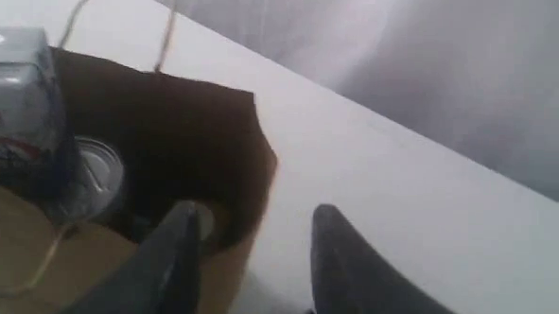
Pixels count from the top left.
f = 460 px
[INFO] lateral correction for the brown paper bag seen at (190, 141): Left.
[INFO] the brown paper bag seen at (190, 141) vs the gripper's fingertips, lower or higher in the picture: Higher.
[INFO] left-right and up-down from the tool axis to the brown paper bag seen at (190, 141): 46mm left, 71mm down.
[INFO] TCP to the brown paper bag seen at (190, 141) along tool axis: 223mm.
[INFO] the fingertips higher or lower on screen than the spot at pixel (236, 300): Higher.
